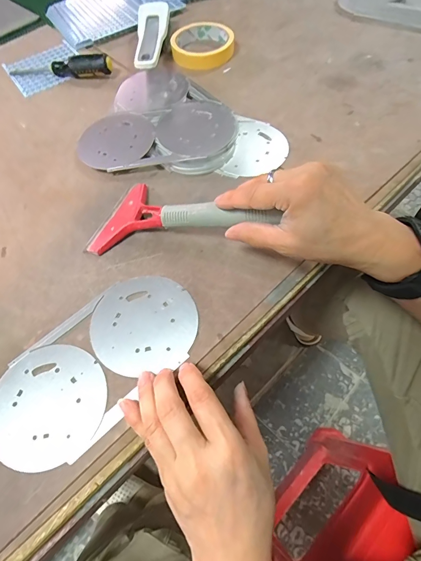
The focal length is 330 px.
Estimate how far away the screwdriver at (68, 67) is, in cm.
48.1
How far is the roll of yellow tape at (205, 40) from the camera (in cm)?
48.7
